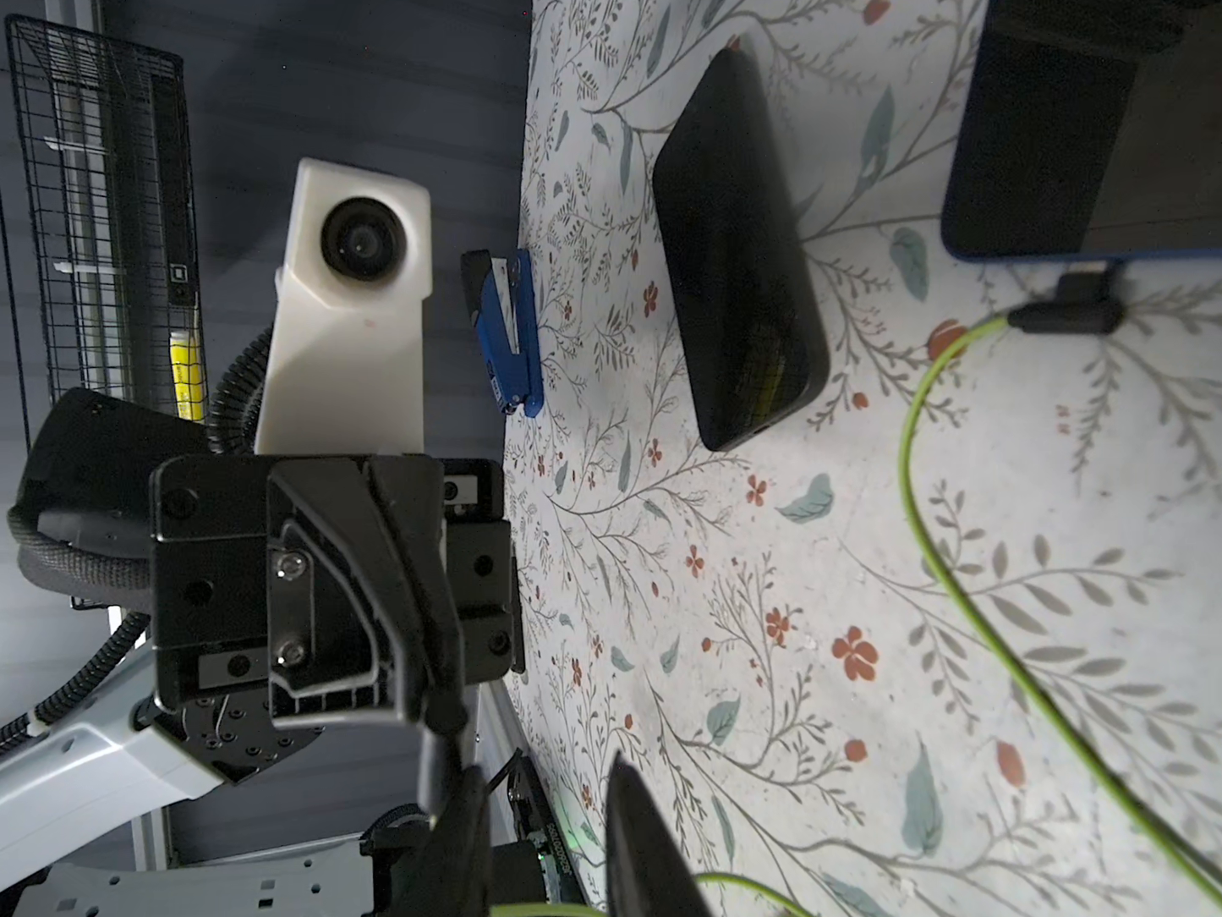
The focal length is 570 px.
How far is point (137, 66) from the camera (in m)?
0.382
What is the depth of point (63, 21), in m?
0.453
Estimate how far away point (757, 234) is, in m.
0.214
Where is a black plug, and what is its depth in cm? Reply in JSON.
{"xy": [1082, 310], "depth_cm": 12.2}
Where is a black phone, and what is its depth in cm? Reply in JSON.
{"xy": [739, 278], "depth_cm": 22.6}
